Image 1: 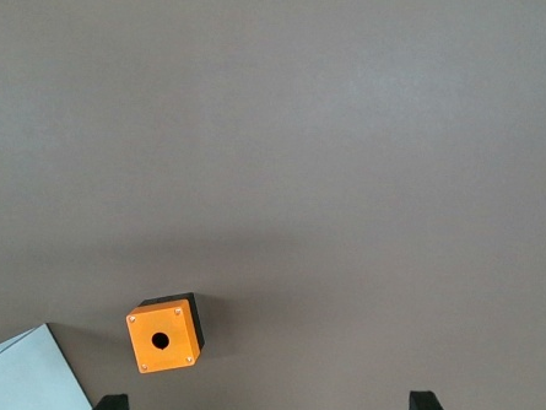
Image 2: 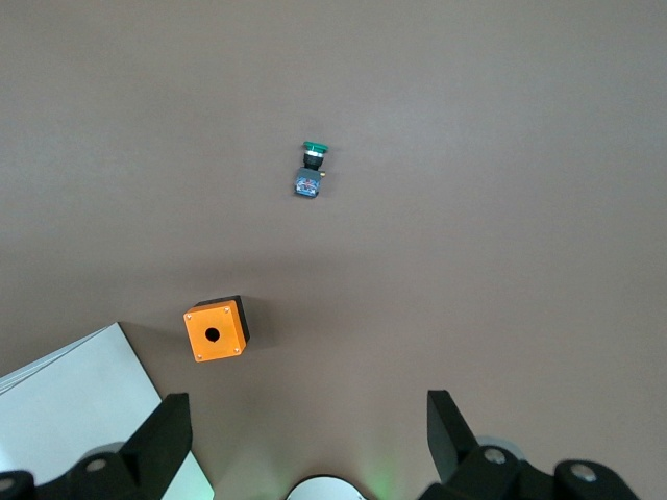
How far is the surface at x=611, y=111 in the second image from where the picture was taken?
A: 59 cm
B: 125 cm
A: 59 cm
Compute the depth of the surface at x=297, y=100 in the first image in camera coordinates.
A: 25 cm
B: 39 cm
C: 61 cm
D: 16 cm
C: 61 cm
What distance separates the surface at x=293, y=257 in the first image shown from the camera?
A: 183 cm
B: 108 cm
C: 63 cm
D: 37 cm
C: 63 cm
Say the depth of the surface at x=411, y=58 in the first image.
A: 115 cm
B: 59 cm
B: 59 cm
